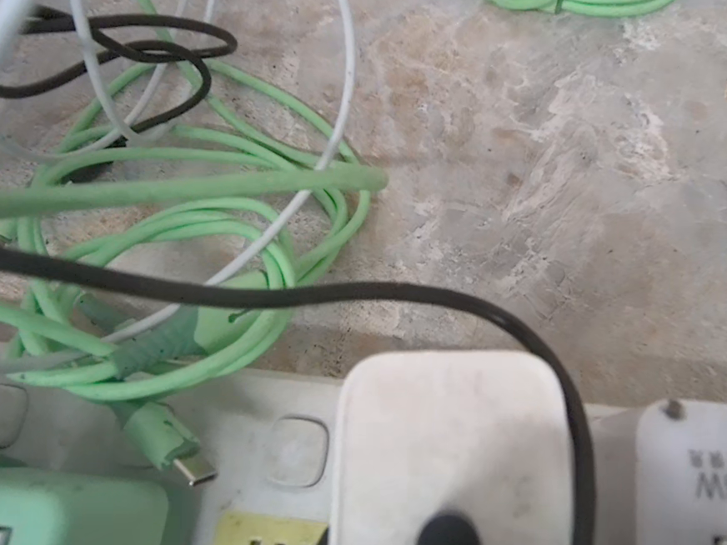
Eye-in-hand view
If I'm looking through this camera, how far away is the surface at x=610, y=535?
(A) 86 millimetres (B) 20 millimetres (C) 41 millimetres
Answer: (A)
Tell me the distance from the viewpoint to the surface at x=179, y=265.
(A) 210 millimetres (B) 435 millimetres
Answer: (A)
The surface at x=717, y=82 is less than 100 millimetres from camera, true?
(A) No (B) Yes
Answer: (A)
